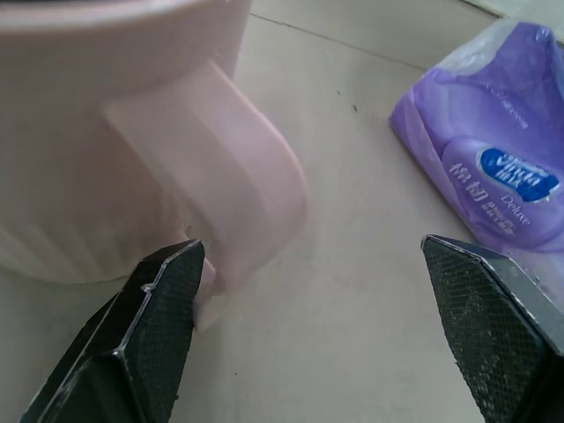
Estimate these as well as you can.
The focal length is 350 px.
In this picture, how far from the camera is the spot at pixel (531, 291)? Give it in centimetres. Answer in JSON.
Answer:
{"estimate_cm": 6.5}
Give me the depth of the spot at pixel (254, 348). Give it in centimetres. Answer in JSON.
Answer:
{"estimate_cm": 11.4}
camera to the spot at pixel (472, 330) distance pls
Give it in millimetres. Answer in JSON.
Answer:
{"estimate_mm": 75}
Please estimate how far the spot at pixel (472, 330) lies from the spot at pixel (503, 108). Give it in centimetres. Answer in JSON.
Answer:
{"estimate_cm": 16.8}
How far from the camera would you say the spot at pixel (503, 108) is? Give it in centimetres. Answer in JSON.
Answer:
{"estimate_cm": 19.3}
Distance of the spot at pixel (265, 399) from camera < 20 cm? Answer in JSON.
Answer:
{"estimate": true}
